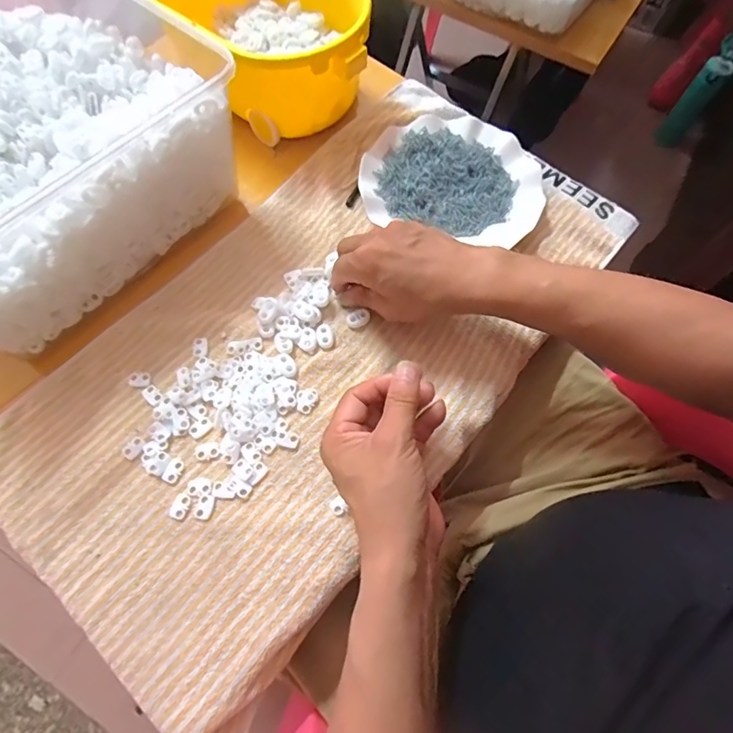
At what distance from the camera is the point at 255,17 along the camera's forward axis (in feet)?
1.672

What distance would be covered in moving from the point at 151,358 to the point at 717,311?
450 millimetres

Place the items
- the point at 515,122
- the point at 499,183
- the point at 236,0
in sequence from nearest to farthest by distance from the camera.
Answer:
the point at 499,183, the point at 236,0, the point at 515,122

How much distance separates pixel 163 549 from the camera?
0.336 meters

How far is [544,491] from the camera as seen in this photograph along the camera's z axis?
16.18 inches

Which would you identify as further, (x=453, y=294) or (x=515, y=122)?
(x=515, y=122)

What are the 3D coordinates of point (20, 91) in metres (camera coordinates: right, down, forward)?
(-0.294, -0.234, 0.379)

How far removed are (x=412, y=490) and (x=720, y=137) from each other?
149.5 cm

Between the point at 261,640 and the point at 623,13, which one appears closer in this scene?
the point at 261,640

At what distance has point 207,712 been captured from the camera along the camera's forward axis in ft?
0.973

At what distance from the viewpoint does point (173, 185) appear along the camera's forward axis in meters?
0.377

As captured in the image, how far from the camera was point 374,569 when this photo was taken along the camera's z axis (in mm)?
259

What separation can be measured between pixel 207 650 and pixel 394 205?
0.410 m

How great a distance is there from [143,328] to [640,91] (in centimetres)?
152.7

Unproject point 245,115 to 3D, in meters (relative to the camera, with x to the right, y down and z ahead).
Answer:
(-0.132, -0.273, 0.487)

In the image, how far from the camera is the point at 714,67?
111.3 centimetres

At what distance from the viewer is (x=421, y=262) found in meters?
0.344

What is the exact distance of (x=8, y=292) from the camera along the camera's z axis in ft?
1.049

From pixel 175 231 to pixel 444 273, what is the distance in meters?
0.258

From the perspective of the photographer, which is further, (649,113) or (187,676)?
(649,113)

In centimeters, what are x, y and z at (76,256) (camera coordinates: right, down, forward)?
(-22.5, -8.6, 34.7)

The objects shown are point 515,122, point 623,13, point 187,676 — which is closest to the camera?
point 187,676

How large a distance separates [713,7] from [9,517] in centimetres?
174.0
